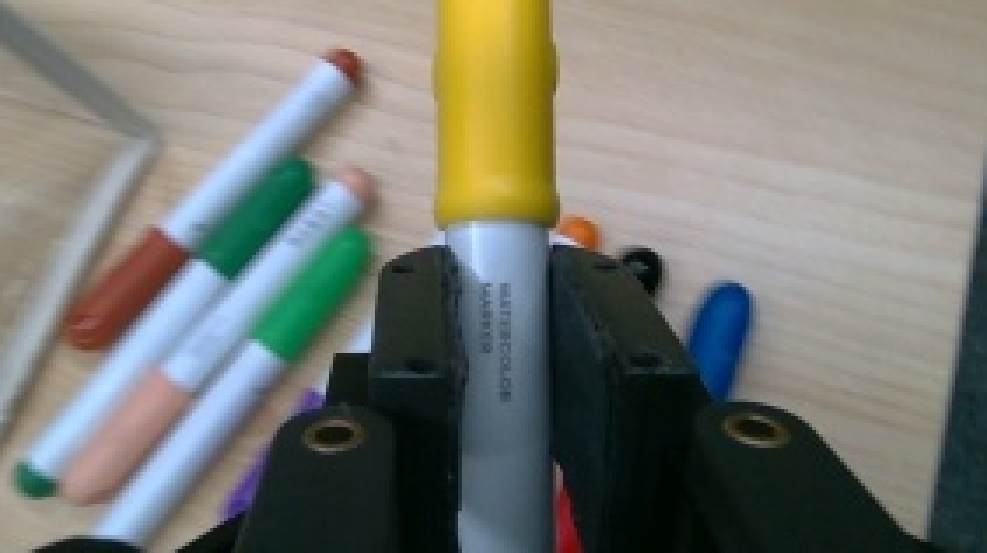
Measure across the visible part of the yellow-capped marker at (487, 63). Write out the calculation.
Physical size ≈ 1.9 cm
Edges: (435, 63), (558, 63)
Size in the image = 558 - 435 = 123 px
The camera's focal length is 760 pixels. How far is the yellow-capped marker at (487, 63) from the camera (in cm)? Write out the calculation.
Distance from the camera = focal length × physical size / size in the image = 760 × 1.9 / 123 = 11.7 cm
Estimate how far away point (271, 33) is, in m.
0.29
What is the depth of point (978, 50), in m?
0.24
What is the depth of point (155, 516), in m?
0.22
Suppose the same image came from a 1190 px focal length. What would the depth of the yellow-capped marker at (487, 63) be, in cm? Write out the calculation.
Distance from the camera = focal length × physical size / size in the image = 1190 × 1.9 / 123 = 18.4 cm
